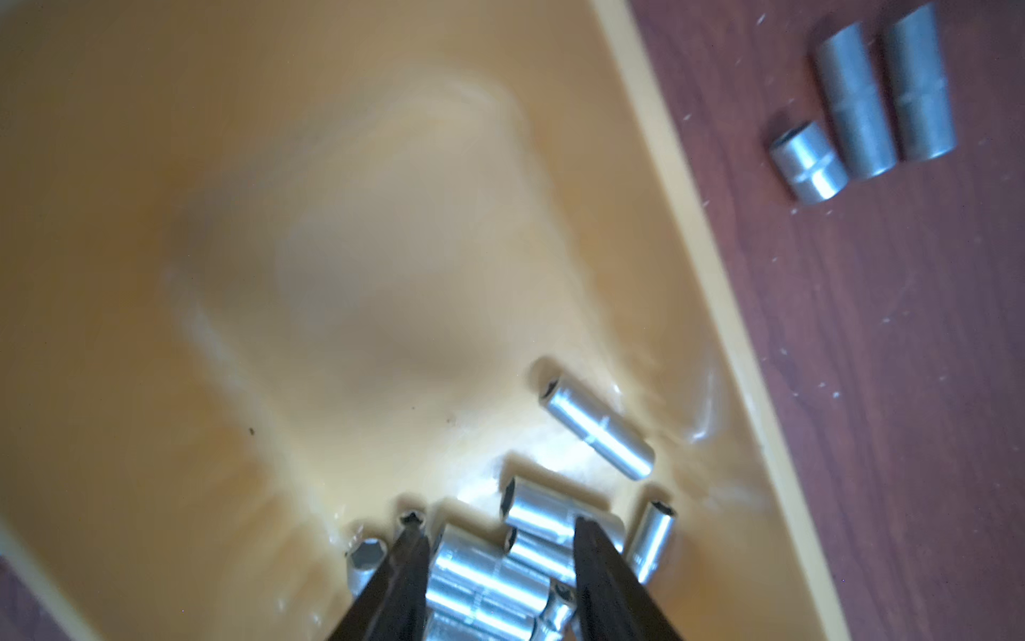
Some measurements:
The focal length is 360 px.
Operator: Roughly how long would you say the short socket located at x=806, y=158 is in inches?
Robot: I make the short socket located at x=806, y=158 about 1.0 inches.
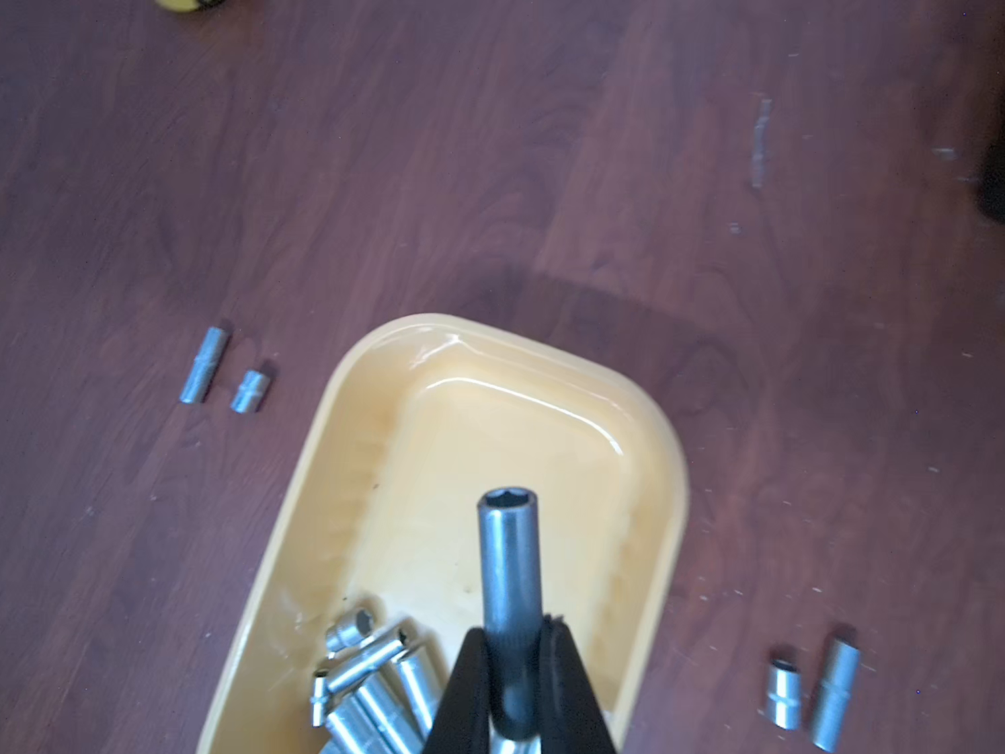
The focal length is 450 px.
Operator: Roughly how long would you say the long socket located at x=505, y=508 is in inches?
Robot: I make the long socket located at x=505, y=508 about 1.8 inches.
